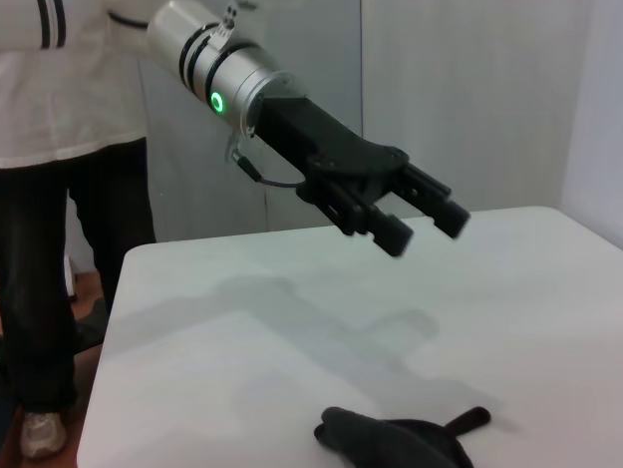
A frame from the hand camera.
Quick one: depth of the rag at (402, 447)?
388 millimetres

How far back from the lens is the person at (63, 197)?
1290 millimetres

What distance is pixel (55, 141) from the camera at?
1162 millimetres

